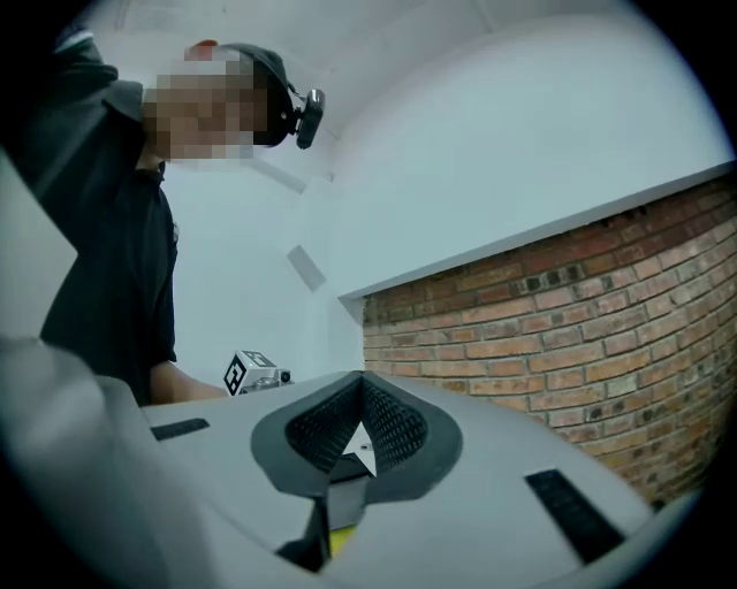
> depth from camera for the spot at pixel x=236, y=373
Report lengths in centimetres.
20.7
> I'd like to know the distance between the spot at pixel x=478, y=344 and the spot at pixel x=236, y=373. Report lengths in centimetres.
63.7
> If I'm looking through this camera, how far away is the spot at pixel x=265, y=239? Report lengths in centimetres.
80.5
